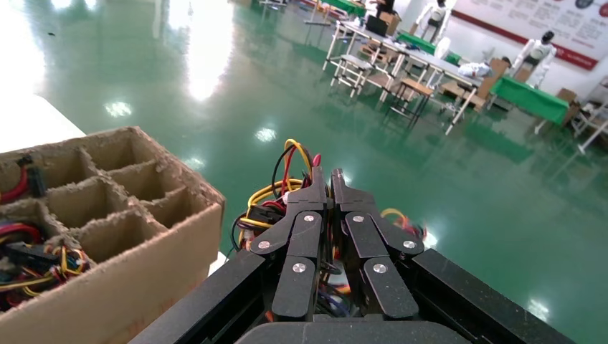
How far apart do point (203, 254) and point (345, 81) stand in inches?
161.00

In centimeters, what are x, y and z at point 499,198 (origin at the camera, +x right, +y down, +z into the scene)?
(195.3, 23.1, 314.1)

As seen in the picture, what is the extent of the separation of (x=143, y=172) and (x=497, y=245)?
2706 mm

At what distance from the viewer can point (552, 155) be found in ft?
15.91

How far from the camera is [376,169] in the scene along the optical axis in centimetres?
279.7

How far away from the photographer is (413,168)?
301.9 cm

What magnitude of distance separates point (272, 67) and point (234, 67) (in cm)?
54.6

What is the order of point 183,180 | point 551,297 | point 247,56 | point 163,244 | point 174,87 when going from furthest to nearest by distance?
point 247,56, point 174,87, point 551,297, point 183,180, point 163,244

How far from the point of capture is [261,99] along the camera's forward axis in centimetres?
314.2

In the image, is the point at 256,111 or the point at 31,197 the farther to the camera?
the point at 256,111

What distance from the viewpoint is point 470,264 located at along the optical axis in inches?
86.64

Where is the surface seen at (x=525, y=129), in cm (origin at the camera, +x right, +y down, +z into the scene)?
(398.1, -83.4, 561.7)

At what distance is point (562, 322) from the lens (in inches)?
80.32

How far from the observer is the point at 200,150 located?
221.4 cm

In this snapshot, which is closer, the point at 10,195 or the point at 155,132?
the point at 10,195

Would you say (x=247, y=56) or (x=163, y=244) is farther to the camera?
(x=247, y=56)

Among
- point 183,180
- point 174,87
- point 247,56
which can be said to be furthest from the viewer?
point 247,56

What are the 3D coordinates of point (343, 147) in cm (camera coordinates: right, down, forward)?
(35.0, -26.2, 292.5)

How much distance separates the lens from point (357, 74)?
13.872ft

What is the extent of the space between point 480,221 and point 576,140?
5280 mm

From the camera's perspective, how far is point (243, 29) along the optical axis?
468.9 cm

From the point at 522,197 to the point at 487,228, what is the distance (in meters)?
1.06

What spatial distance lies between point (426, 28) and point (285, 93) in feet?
13.68
